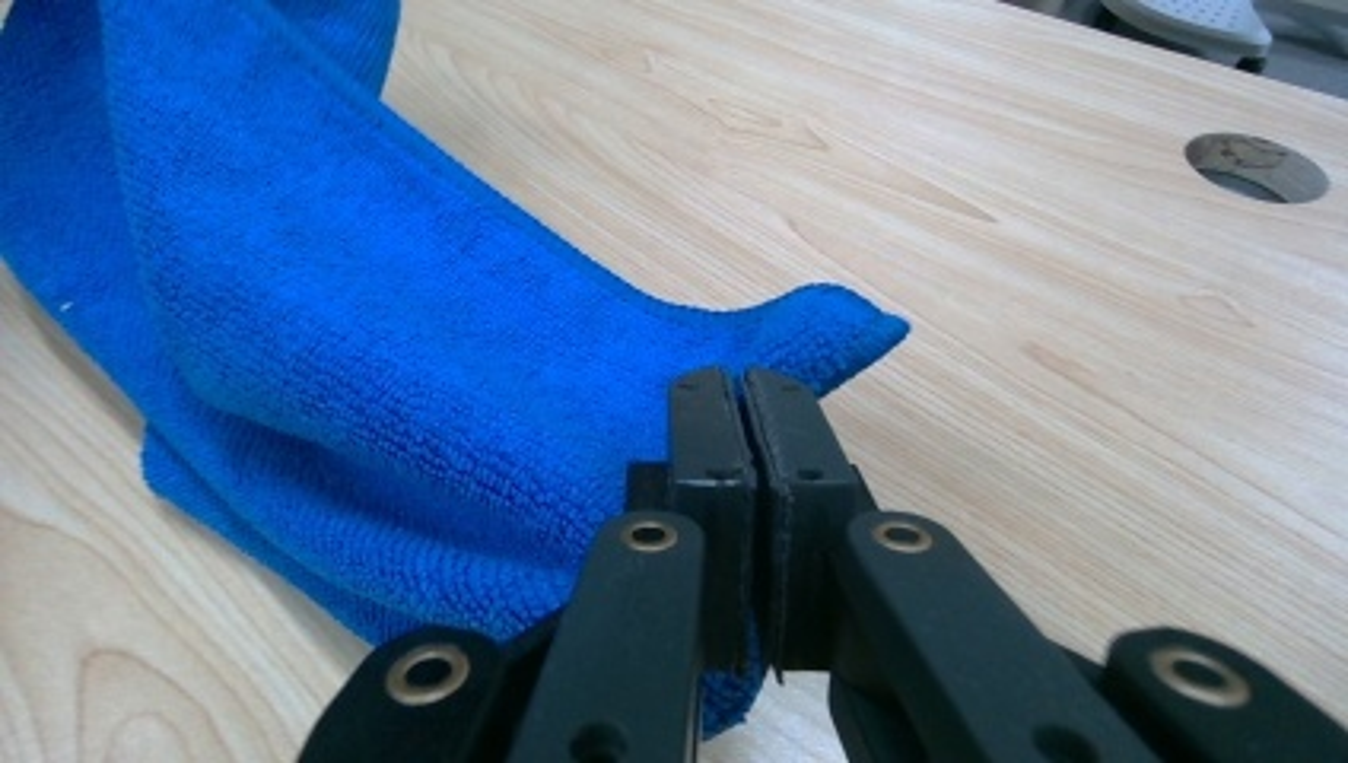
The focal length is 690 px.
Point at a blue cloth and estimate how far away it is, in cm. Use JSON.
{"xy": [395, 373], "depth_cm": 11.1}
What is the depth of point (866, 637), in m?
0.066
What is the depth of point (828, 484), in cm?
7.3
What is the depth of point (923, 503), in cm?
17.6
